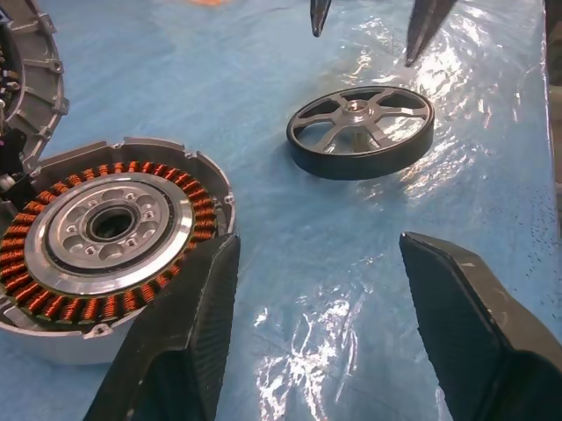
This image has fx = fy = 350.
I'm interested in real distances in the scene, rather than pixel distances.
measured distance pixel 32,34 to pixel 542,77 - 0.39 metres
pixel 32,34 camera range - 0.14 metres
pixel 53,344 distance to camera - 0.10 metres
